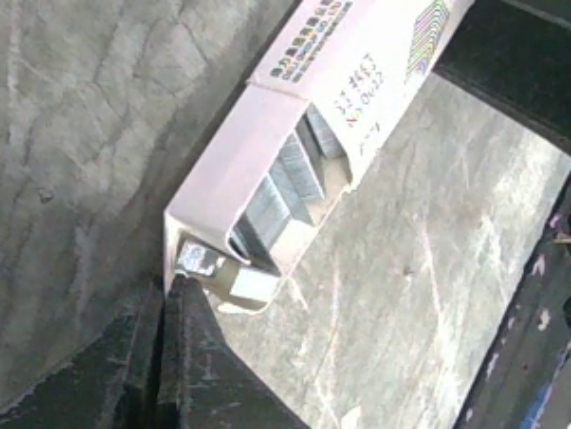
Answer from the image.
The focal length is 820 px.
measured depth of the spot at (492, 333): 297 mm
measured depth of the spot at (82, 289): 139 mm
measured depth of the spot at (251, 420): 82 mm
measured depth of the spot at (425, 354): 258 mm
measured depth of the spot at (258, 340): 185 mm
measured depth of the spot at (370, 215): 209 mm
